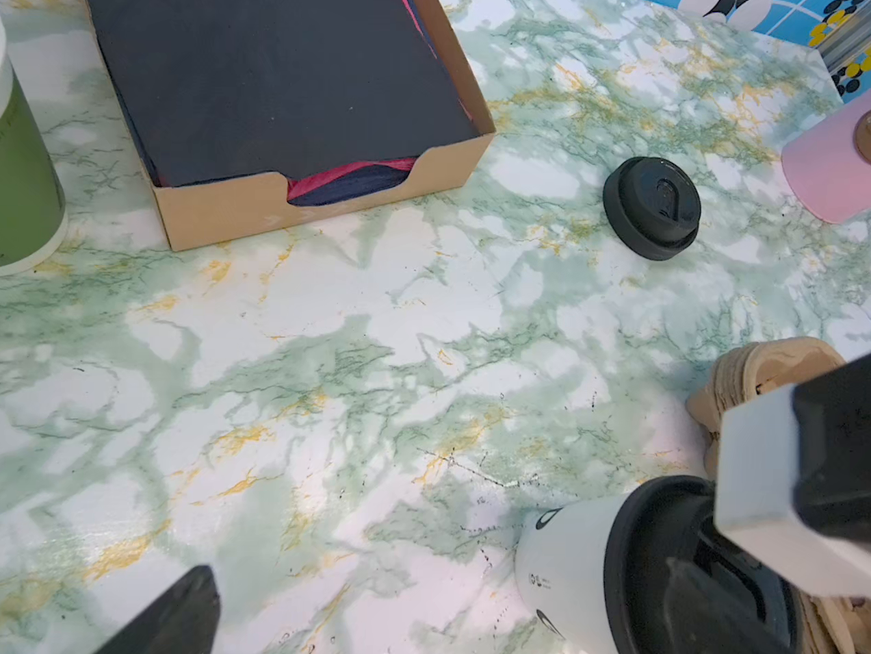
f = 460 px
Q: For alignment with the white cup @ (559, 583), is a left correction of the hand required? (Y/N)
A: N
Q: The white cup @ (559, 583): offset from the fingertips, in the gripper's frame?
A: right 63 mm, then down 122 mm, then forward 90 mm
